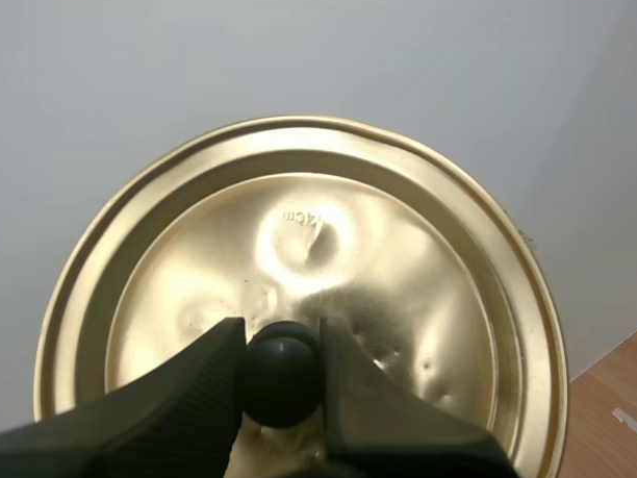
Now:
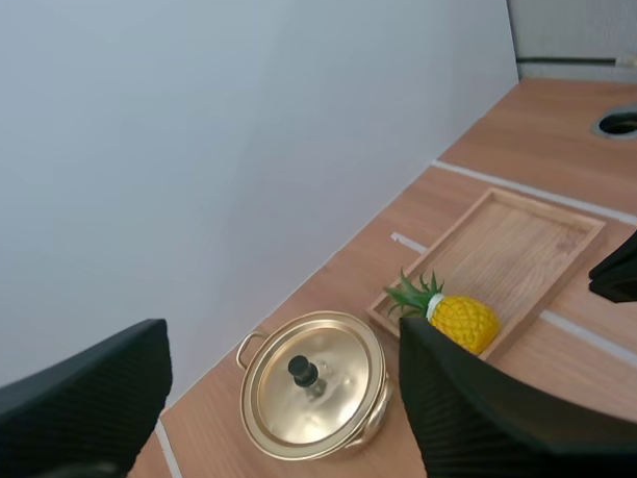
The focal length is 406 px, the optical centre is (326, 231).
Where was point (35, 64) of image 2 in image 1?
hidden
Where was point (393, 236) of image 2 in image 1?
[617, 415]
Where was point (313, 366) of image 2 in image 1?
out of view
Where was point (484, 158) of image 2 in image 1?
out of view
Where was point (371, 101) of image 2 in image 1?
[608, 250]
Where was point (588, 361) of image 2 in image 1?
out of view
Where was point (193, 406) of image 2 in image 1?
out of view
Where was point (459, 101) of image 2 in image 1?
out of view
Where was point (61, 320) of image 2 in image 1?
out of view
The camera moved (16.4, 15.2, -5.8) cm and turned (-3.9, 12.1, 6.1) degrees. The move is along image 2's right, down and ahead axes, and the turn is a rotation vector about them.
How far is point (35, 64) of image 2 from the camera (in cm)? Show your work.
Same point in image 1: hidden, so can't triangulate
Estimated depth ≈ 36.7 cm
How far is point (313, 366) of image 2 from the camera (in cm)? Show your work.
Same point in image 1: out of view, so can't triangulate
Estimated depth ≈ 43.8 cm
